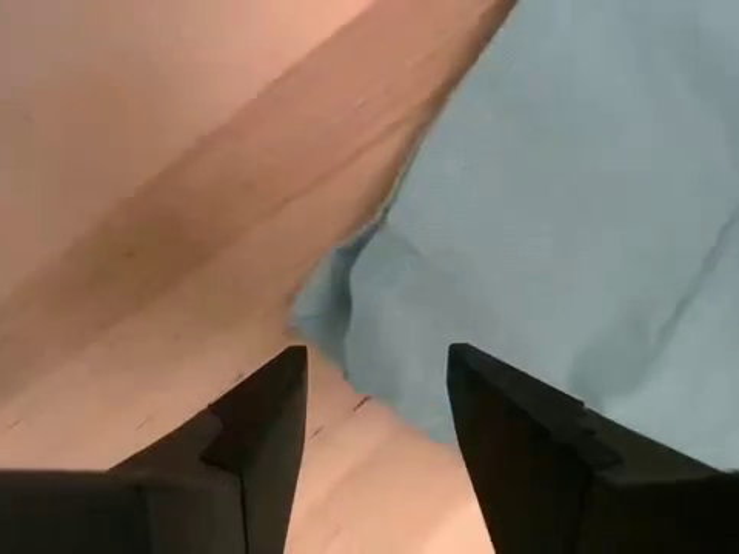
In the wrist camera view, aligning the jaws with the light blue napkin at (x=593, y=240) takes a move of 63 mm to the right and 19 mm up.
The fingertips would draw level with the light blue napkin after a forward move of 39 mm.
